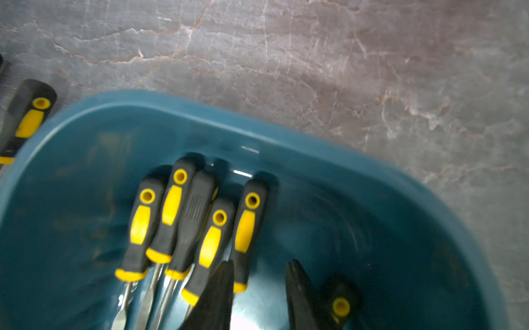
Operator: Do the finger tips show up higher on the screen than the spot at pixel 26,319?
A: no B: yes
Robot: B
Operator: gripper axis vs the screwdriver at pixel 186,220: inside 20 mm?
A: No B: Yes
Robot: A
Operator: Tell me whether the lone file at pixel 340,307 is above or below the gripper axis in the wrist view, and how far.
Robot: down: 15 mm
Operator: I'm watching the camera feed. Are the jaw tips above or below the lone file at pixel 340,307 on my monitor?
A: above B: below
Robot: A
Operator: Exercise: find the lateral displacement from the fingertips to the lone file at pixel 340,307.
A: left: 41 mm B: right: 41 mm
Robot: B
